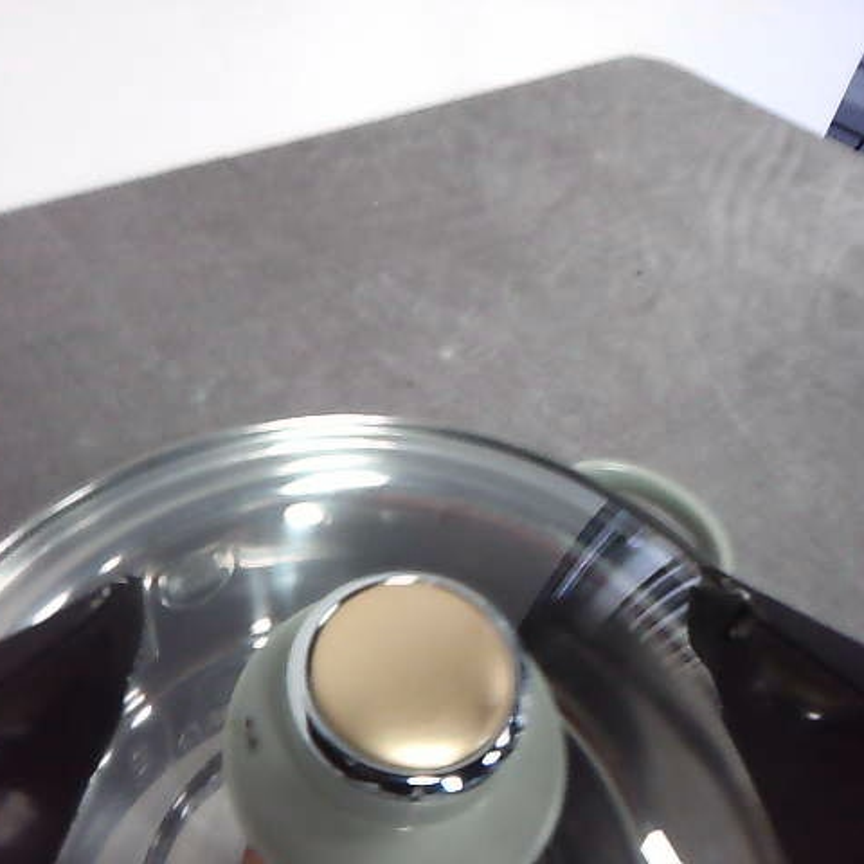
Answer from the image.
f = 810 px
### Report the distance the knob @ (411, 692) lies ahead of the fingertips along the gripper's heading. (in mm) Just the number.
9

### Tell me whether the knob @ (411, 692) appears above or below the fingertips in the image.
Below.

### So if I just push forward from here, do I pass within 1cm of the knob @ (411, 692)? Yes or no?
No.

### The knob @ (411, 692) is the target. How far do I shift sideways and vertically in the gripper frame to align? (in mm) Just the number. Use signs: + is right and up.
(-2, -25)

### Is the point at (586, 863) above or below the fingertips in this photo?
Below.

